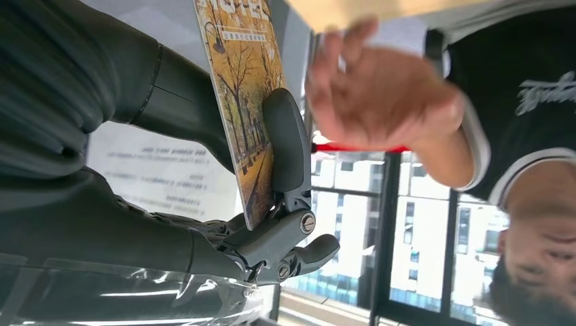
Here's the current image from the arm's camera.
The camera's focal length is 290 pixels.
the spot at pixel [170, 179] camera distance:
145.3 inches
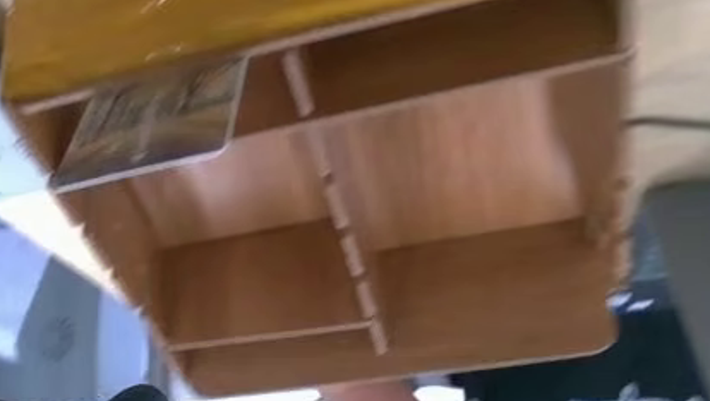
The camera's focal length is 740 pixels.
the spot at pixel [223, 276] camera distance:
13.0 inches
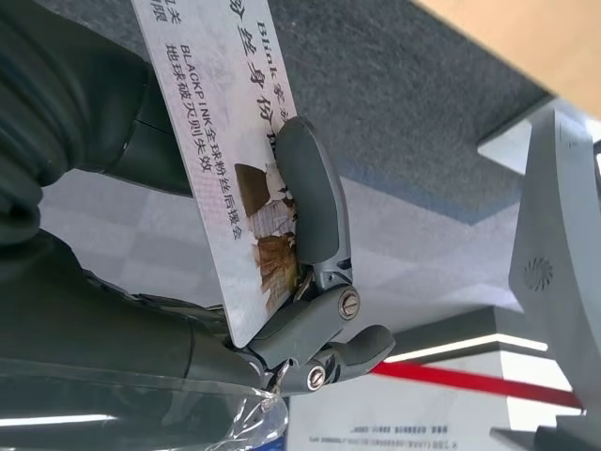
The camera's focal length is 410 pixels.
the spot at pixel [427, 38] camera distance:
42.2 inches
